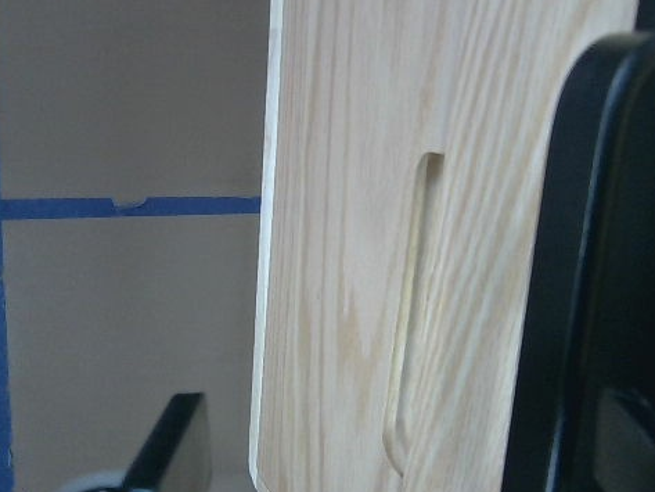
Does the camera see point (504, 478) from a shorter distance than point (110, 323)? Return JSON.
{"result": true}
how far point (110, 323) from point (504, 478)
In centimetres, please. Return JSON.
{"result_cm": 24.7}
which one closer to camera, point (579, 69) or point (298, 79)? Return JSON.
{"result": "point (579, 69)"}
Need to know the nearer one: point (519, 304) or point (157, 22). Return JSON.
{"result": "point (519, 304)"}
In three-dimensional space, how far apart are point (579, 69) and point (157, 22)? In centimetres, please. Return JSON.
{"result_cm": 23.7}
Give me the depth of point (319, 222). In centimetres, please. Return JSON.
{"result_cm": 29.6}
